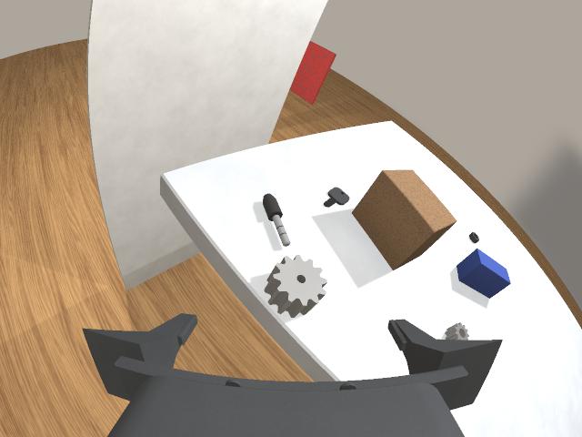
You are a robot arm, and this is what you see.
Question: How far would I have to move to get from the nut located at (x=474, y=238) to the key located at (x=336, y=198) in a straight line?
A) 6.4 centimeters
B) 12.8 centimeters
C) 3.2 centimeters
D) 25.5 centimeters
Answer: D

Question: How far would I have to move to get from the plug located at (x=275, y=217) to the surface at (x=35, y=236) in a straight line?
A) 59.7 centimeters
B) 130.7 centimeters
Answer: B

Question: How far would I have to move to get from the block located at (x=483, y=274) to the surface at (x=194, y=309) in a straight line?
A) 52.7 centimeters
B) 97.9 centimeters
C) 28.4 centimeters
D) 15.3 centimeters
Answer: B

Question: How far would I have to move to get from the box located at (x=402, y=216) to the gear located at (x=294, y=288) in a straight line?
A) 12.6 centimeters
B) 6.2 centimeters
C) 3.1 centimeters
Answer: A

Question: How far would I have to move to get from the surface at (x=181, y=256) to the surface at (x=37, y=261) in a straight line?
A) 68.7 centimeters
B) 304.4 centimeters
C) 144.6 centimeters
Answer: A

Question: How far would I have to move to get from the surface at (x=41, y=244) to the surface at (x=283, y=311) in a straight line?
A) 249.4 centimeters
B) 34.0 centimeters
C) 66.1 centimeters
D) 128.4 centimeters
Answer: D

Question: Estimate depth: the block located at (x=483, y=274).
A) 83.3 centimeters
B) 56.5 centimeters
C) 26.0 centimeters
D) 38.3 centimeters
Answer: C

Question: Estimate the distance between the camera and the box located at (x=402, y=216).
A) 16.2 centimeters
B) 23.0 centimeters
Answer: B

